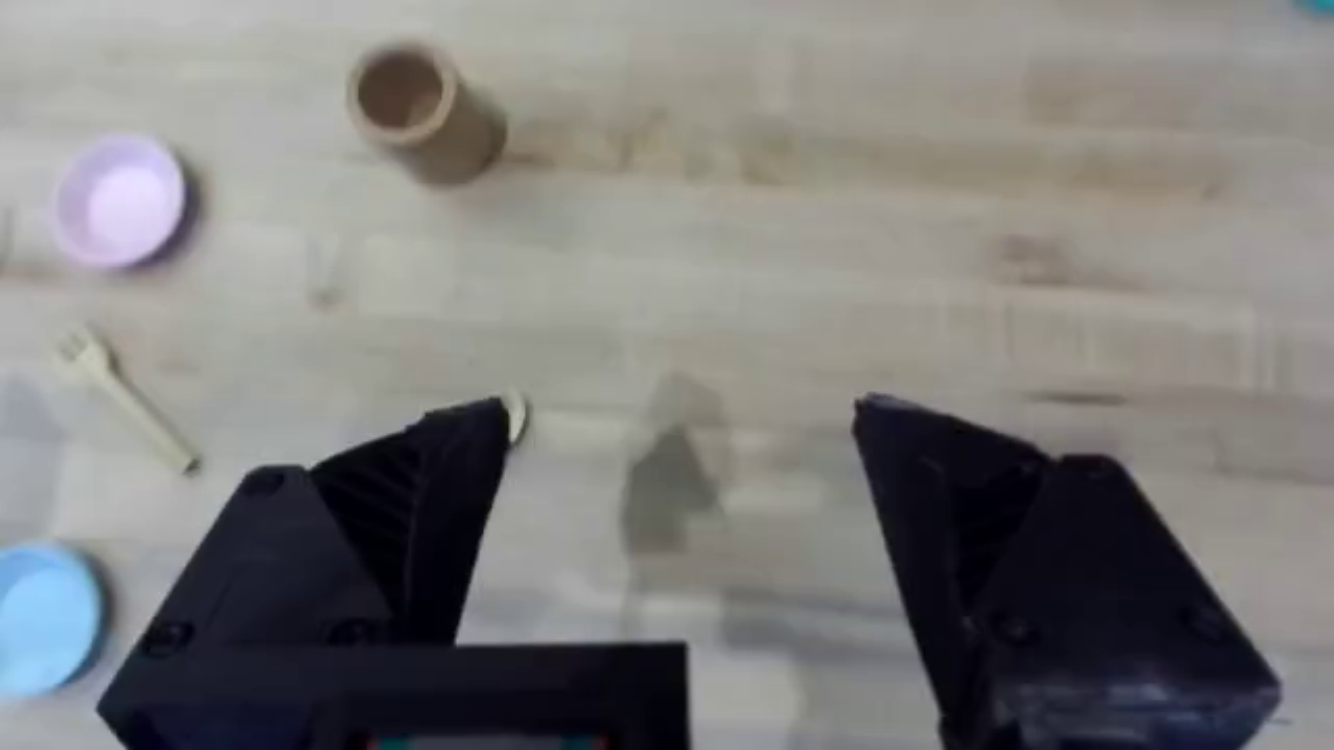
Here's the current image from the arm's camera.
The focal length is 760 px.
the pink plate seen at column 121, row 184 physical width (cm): 7.8
